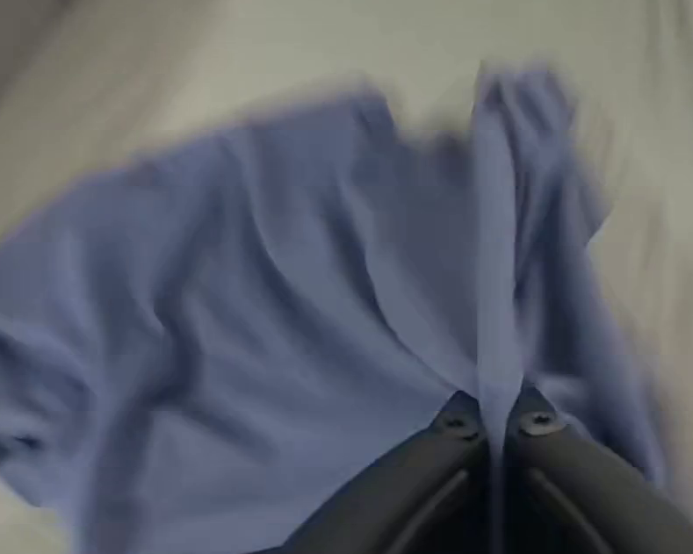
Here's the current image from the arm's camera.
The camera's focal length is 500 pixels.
Operator: Which sits closer to the camera, the surface at (241, 92) or the surface at (557, 465), in this frame? Tell me briefly.
Robot: It's the surface at (557, 465).
Operator: In terms of distance to the camera, which is greater: the surface at (315, 493) or the surface at (668, 70)? Tell me briefly.
Robot: The surface at (668, 70), it's more distant.
Operator: Find the depth of the surface at (611, 127). (Unit: centimeters) Tell me briefly.
Robot: That's 25.0 centimetres.
Operator: Between the surface at (345, 72) and the surface at (241, 92), how far is it in centimeters? Tell me briefly.
Robot: The distance is about 7.1 centimetres.
Operator: distance camera the surface at (406, 31)
(Unit: centimeters) Tell me briefly.
Robot: 31.0 centimetres, roughly.
Operator: Give the depth of the surface at (345, 72) relative to the camera. (Unit: centimeters) Tell me briefly.
Robot: About 30.3 centimetres.
